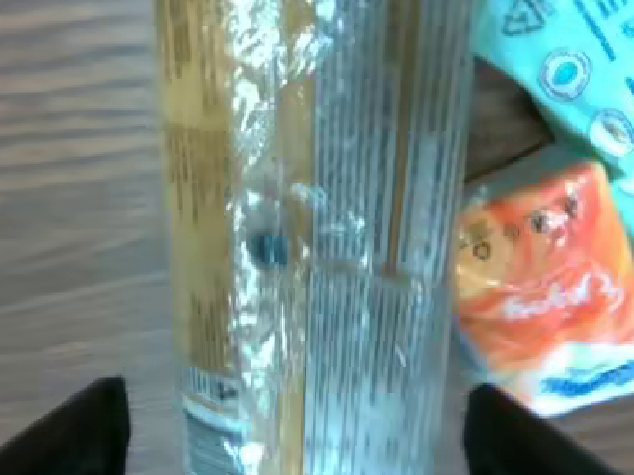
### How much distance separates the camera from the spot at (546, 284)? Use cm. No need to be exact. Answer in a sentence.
I'd say 14cm.

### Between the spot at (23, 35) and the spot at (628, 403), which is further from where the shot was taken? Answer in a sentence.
The spot at (628, 403) is the farther one.

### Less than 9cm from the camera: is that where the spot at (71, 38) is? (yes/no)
No.

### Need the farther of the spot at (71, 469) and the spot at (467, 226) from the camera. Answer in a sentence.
The farther one is the spot at (467, 226).

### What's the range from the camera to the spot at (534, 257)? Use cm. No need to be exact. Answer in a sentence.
The camera is 14cm from the spot at (534, 257).

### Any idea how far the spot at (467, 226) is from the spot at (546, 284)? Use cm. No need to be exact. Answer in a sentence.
My estimate is 3cm.

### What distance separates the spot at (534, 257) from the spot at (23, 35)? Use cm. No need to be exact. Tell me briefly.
Around 16cm, point to point.

